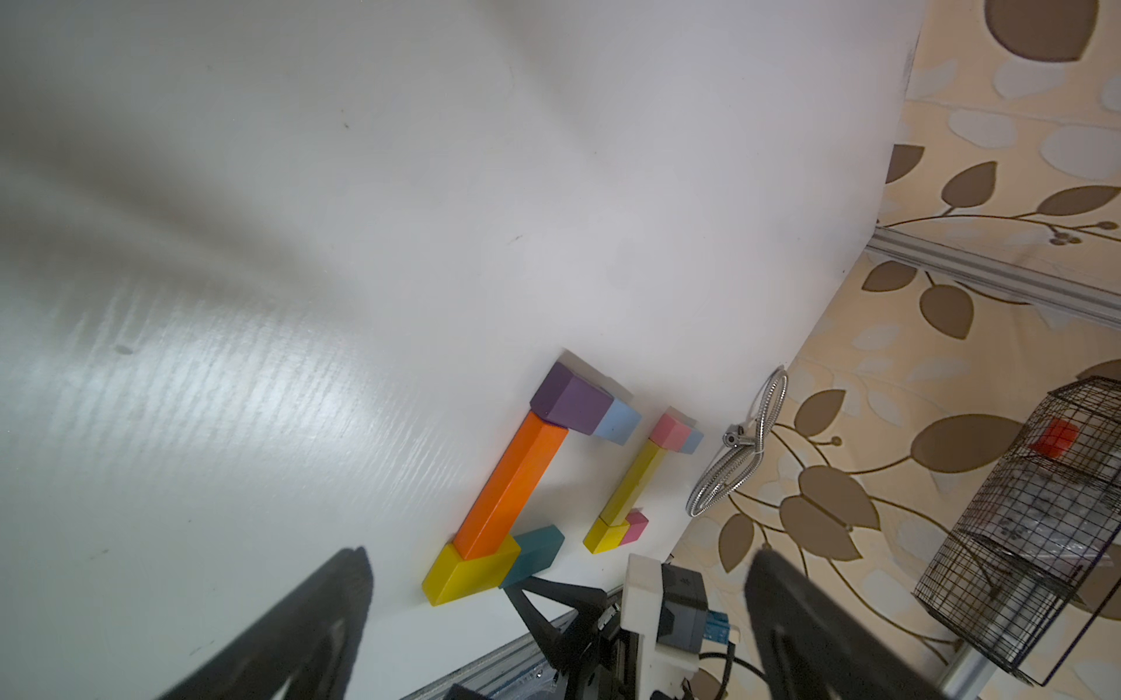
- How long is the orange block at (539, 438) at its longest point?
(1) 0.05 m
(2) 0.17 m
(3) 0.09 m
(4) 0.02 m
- (3)
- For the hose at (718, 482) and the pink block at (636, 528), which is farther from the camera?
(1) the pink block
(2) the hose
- (2)
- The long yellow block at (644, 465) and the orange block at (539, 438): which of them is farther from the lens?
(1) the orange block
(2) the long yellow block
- (2)
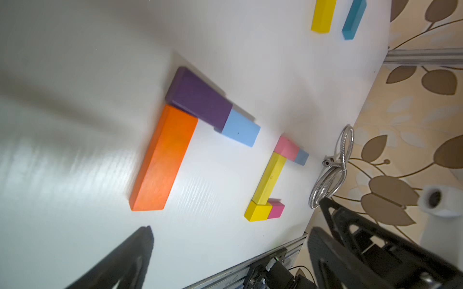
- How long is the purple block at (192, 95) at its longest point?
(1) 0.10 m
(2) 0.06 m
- (2)
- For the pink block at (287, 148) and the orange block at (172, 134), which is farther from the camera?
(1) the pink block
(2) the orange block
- (1)
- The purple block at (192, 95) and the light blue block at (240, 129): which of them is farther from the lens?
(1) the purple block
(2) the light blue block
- (2)
